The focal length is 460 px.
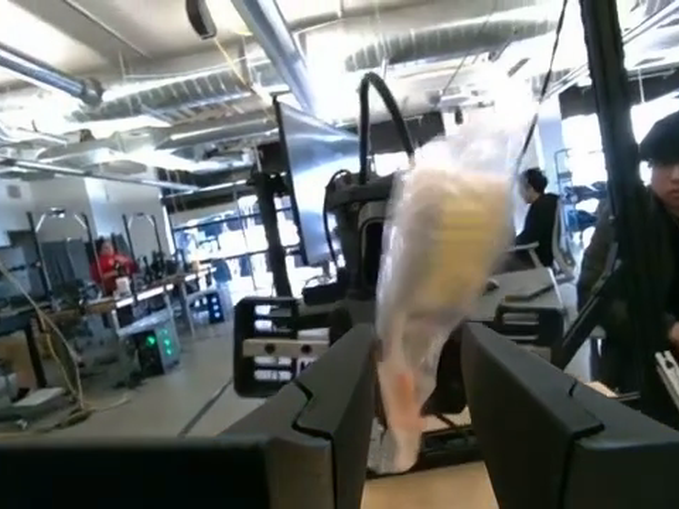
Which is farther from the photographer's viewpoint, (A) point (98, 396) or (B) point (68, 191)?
(B) point (68, 191)

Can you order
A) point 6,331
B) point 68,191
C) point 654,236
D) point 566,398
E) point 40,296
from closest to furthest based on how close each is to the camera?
point 566,398 < point 654,236 < point 6,331 < point 40,296 < point 68,191

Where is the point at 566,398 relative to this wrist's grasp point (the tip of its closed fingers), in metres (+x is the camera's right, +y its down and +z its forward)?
(0.016, 0.001, -0.043)

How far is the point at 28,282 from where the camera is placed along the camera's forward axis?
168.53 inches

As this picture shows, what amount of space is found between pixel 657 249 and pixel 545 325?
443 mm

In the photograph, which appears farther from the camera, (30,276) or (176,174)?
(176,174)

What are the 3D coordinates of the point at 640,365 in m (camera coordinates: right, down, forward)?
(0.414, 0.153, 0.596)

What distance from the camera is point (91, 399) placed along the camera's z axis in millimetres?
4076

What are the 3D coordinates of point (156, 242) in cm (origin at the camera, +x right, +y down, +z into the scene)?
(-194.8, -12.8, 505.0)

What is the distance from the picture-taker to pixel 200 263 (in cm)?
506.0

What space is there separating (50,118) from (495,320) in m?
5.060

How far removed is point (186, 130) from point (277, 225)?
4.149 meters

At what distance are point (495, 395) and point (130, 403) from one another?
4.312 meters

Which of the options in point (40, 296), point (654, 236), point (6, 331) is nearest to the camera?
point (654, 236)

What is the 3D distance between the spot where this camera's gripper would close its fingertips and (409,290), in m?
0.015

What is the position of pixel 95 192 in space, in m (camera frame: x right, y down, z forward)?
(-2.588, -0.655, 5.064)

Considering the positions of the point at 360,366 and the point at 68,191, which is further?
the point at 68,191

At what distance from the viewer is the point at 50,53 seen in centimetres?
365.7

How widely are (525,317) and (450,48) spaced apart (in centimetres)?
390.0

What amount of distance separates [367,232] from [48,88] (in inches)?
177.02

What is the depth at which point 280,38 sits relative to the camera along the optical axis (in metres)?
3.152

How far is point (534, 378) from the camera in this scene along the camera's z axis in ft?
0.240

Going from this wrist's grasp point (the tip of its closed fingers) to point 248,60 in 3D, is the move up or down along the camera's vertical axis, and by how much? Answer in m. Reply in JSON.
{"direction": "up", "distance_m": 1.624}

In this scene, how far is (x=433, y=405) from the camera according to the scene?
23.0 centimetres

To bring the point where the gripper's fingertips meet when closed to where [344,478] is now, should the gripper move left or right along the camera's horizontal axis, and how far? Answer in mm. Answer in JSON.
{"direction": "left", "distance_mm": 17}

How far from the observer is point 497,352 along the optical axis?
0.084 m

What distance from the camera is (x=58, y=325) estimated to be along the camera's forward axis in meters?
4.163
